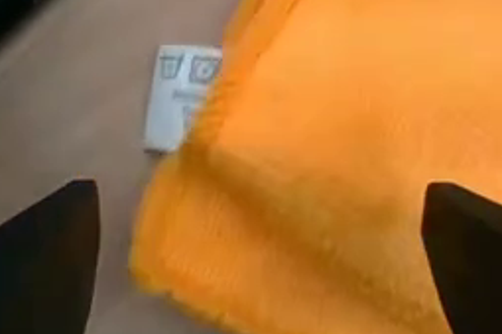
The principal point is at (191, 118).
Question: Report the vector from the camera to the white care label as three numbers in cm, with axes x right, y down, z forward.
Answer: (-0.1, -1.1, 12.7)

